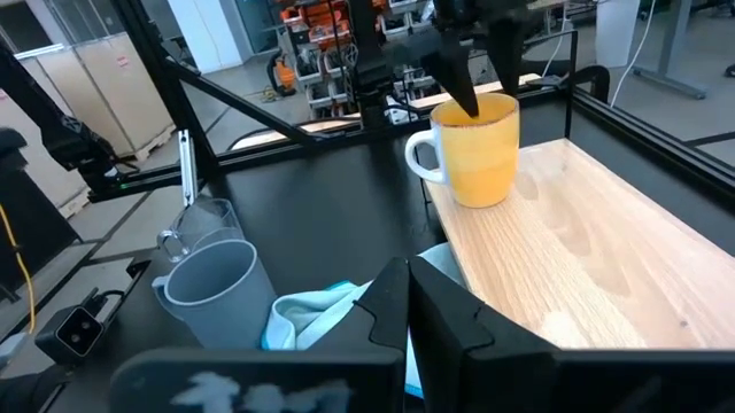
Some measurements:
Input: What's the depth to pixel x=647, y=80?
Output: About 272.6 cm.
Input: Range to pixel x=117, y=235?
Output: About 237.3 cm.
Input: Judging from the image, how far is pixel x=647, y=80 from pixel x=426, y=293?
Output: About 348.1 cm.
Input: Checking: how far is pixel x=322, y=282 from my camera right now?
Output: About 42.3 cm.
